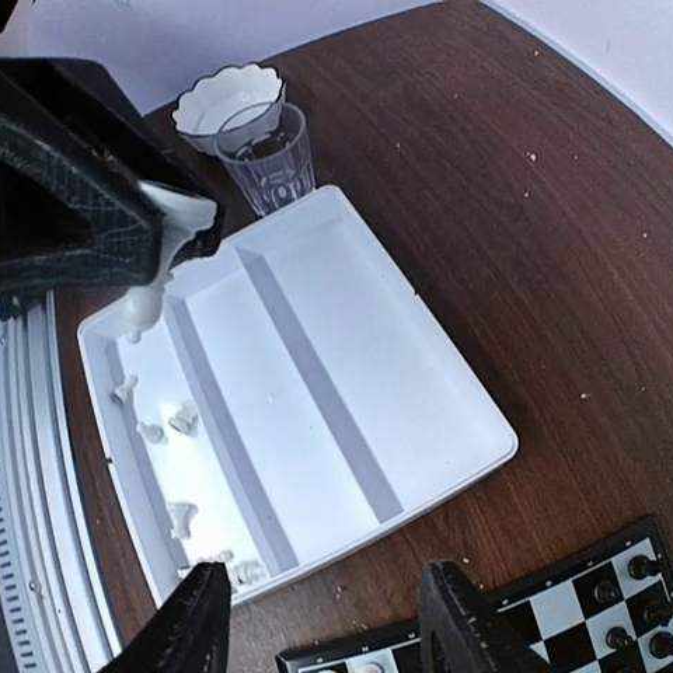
you're the gripper. is the black chessmen at [641, 567] less than 0.48 m from your fingertips?
yes
Distance between end-effector fingertips and the chessboard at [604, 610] in meters?
approx. 0.273 m
